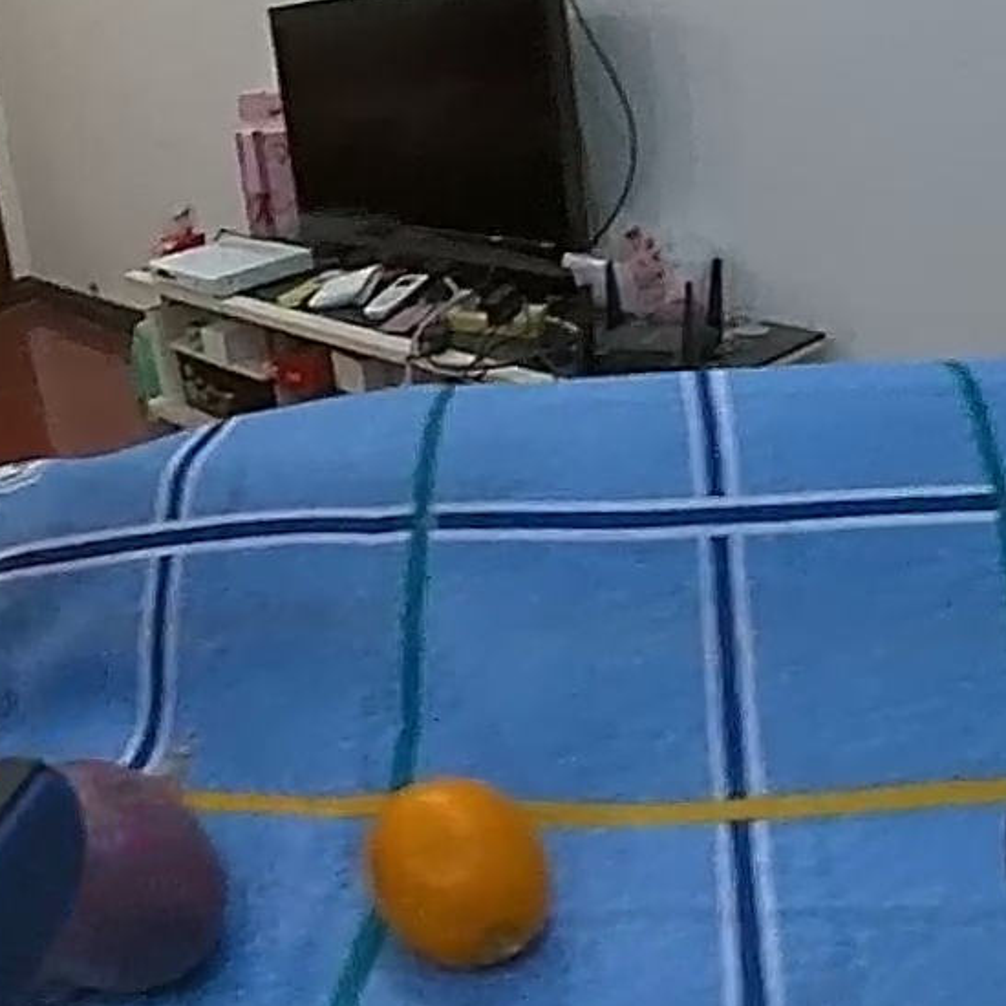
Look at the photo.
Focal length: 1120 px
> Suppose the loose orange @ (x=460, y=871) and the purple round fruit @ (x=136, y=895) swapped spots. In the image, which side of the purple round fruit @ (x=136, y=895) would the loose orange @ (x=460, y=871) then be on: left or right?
Left.
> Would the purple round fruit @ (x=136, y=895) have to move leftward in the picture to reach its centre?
No.
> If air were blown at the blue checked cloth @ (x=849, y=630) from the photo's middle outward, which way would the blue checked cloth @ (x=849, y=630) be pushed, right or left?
Right.
